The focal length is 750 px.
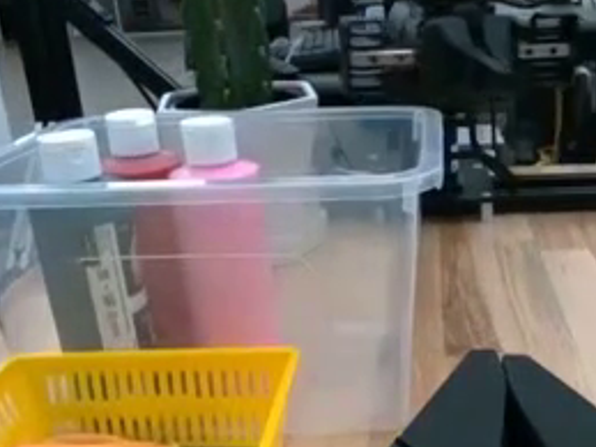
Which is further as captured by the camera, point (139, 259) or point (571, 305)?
point (571, 305)

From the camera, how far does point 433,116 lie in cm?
47.0

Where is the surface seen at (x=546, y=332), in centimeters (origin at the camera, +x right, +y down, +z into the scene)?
(17.1, 7.5, 49.2)

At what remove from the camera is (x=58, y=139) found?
0.396 meters

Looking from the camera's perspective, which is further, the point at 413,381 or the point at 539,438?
the point at 413,381

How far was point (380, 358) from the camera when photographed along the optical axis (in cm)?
39.8

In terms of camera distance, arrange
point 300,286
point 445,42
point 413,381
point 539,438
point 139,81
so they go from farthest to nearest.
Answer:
point 139,81 > point 445,42 > point 413,381 > point 300,286 > point 539,438

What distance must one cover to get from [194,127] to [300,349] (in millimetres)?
130

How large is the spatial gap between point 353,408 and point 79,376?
0.144 metres

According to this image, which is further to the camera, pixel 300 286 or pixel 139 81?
pixel 139 81

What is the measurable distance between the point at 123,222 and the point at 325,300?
106mm

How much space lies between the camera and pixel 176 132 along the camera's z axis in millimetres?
487

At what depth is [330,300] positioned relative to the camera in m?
0.386

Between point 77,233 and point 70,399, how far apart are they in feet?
0.293

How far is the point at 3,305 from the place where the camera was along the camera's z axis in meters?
0.413

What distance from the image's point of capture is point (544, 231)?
0.676 metres

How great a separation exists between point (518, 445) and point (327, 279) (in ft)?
0.985

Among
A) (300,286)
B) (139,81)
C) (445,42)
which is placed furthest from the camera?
(139,81)

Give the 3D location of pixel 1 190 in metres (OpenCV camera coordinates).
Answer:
(-0.136, -0.015, 0.379)

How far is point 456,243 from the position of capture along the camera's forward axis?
671mm

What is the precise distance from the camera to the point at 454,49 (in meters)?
0.513

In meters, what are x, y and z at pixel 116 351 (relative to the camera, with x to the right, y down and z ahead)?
(-0.091, 0.066, 0.404)

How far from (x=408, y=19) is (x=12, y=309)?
34.0 centimetres
